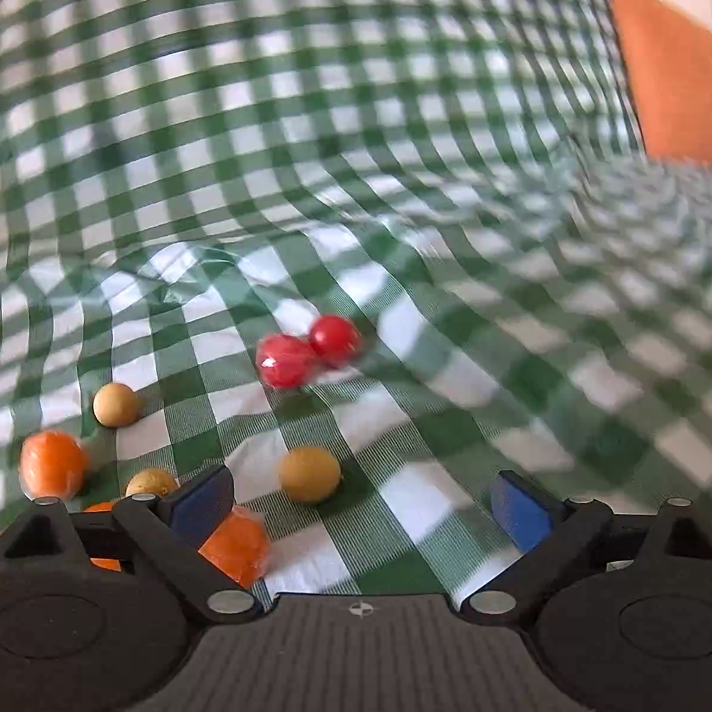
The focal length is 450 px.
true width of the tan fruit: 2.6 cm
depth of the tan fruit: 18.2 cm
